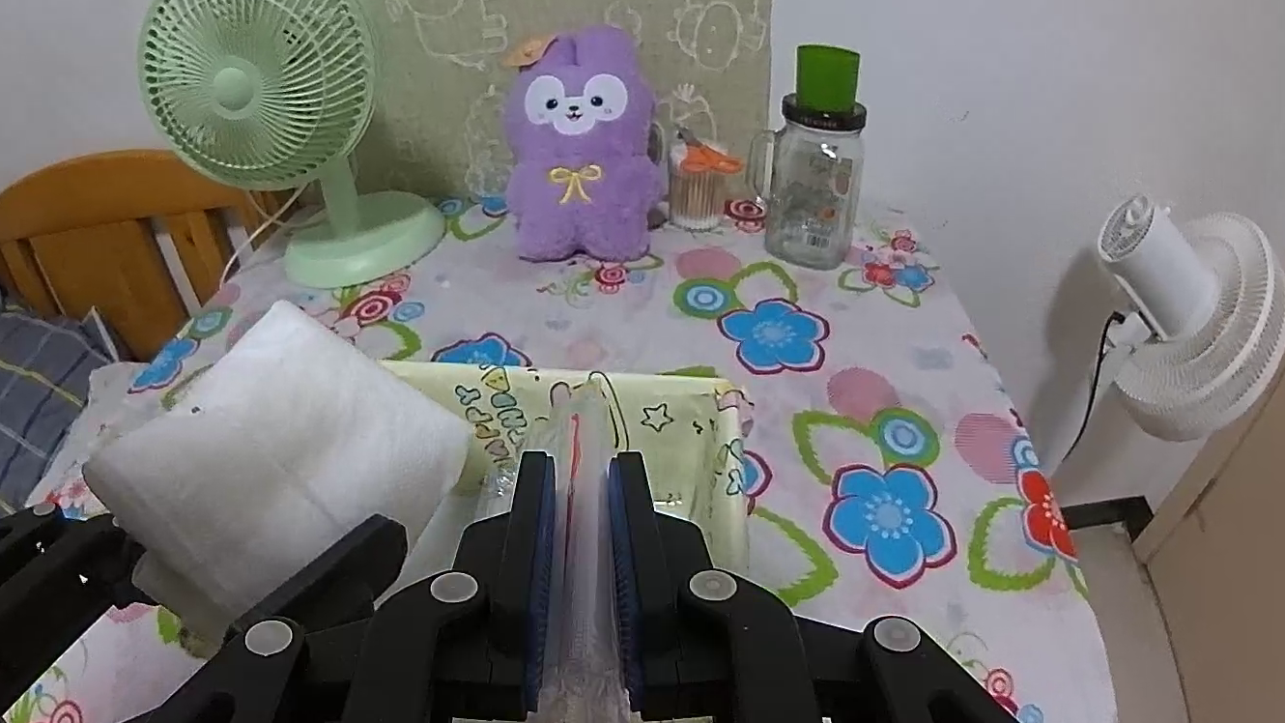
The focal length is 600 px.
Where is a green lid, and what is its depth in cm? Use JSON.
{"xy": [826, 71], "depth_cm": 40.5}
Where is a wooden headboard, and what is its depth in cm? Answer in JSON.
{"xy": [70, 241], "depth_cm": 75.0}
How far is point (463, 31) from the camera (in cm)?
55.3
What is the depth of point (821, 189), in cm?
45.1
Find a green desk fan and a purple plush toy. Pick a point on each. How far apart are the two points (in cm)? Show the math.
Green desk fan: pixel (257, 53), depth ≈ 35.8 cm
Purple plush toy: pixel (585, 184), depth ≈ 49.4 cm
Offset across the image ≈ 25.3 cm
Depth offset = 49.4 - 35.8 = 13.6 cm
Distance = √(offset across the image² + depth offset²) = √(25.3² + 13.6²) = 28.7 cm
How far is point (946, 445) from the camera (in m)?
0.322
